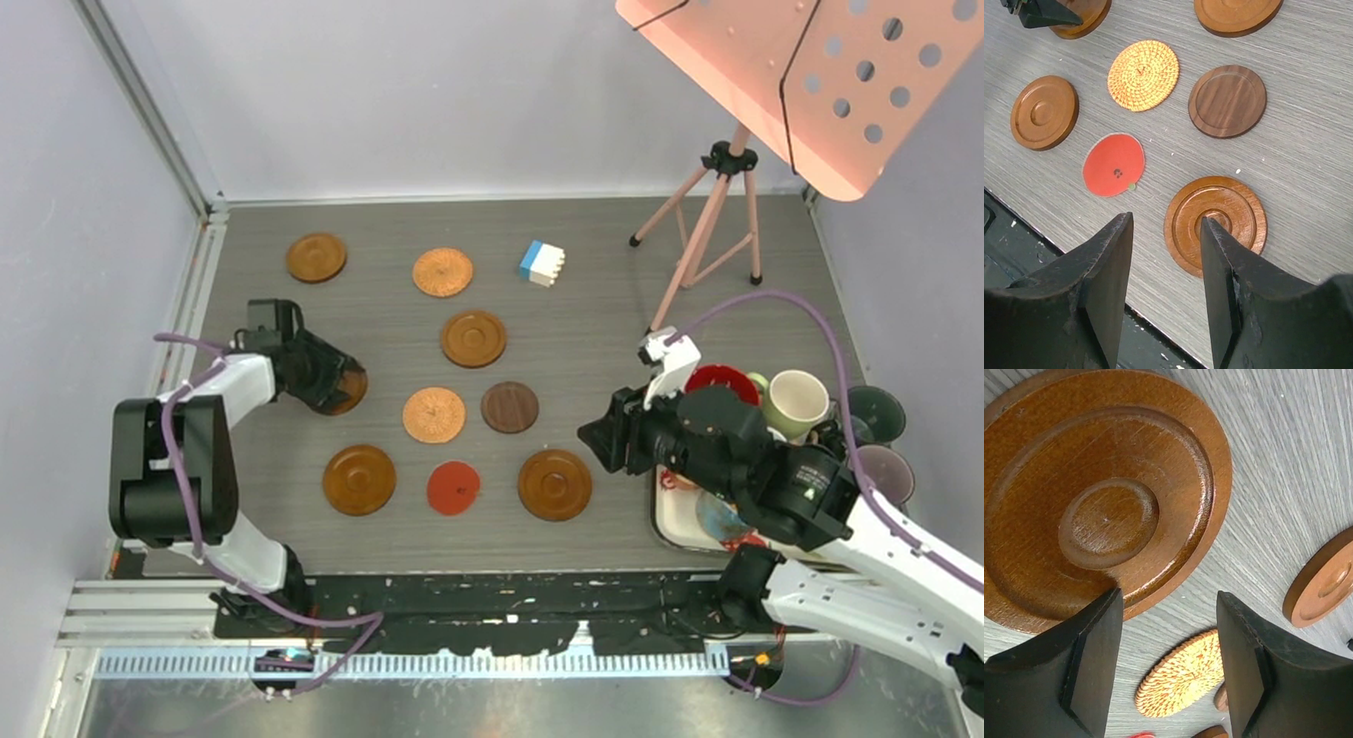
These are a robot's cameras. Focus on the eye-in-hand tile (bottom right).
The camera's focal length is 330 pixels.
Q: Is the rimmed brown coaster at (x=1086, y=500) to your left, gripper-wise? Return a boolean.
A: true
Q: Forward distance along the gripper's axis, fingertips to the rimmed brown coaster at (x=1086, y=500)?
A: 0.5cm or so.
